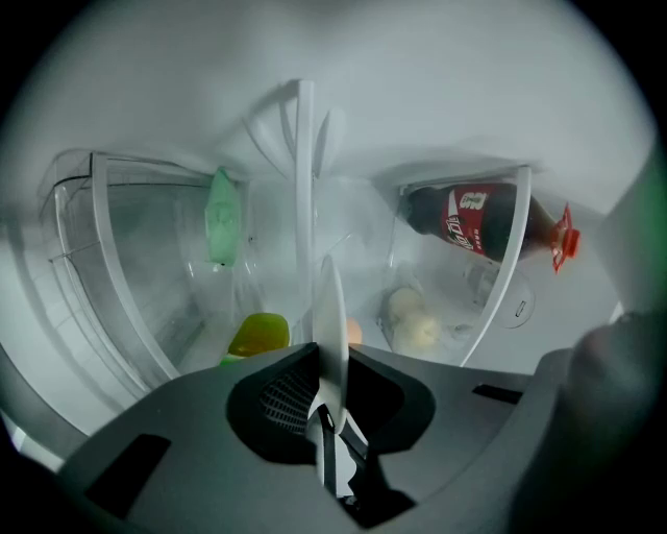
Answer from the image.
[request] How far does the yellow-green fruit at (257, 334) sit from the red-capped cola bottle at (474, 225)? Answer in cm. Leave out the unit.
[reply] 40
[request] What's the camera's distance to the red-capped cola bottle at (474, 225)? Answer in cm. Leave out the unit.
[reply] 15
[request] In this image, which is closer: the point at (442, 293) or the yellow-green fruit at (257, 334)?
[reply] yellow-green fruit at (257, 334)
